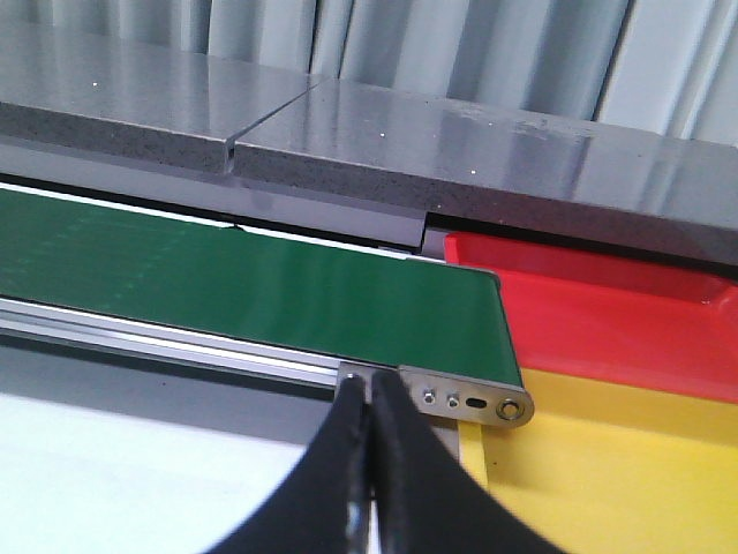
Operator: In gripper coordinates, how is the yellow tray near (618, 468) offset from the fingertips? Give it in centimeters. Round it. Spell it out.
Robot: Sixteen centimetres to the right; eighteen centimetres down; twenty centimetres forward.
